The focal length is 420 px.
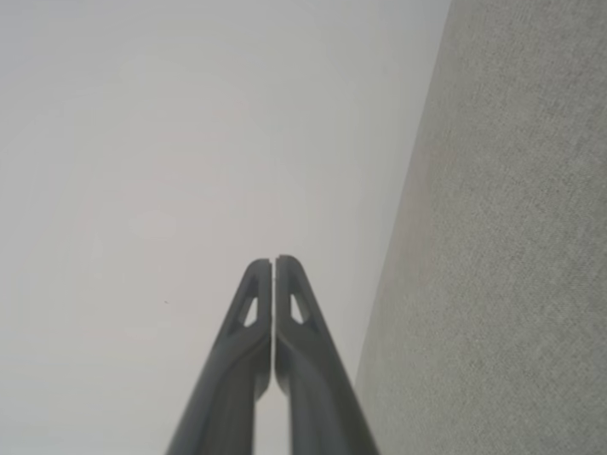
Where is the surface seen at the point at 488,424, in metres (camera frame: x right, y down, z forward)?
(0.108, 0.115, 0.261)

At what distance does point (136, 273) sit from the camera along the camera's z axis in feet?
2.00

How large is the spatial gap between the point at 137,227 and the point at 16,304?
0.23 meters

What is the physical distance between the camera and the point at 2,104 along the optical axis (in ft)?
1.52

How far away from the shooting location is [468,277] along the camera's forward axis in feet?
0.93

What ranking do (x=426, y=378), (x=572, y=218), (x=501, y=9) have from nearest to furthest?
1. (x=572, y=218)
2. (x=501, y=9)
3. (x=426, y=378)

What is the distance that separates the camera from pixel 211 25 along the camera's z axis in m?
0.46

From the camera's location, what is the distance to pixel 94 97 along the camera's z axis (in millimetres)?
479

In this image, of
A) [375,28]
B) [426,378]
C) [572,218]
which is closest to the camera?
[572,218]

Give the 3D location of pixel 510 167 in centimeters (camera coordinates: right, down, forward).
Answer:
(11.4, -3.4, 23.8)

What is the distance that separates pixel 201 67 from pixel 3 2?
22.6 cm

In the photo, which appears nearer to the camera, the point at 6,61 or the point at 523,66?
the point at 523,66

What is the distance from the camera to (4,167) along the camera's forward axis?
502mm

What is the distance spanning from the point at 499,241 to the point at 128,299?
1.795ft

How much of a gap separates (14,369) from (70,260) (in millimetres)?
244

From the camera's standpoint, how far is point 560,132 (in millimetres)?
198

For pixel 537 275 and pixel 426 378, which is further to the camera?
pixel 426 378

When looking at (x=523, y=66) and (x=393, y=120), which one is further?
(x=393, y=120)

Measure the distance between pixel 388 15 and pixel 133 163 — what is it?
367mm

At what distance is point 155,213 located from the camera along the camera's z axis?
1.855ft

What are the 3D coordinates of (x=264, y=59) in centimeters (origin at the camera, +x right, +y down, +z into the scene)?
(-4.7, -20.2, 48.7)

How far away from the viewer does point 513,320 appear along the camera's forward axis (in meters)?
0.23

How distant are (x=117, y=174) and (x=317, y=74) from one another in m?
0.29
